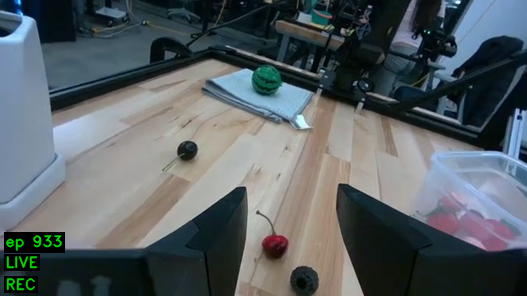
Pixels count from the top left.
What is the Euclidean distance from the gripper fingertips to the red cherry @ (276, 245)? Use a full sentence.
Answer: The straight-line distance between the gripper tips and the red cherry @ (276, 245) is 14.6 centimeters.
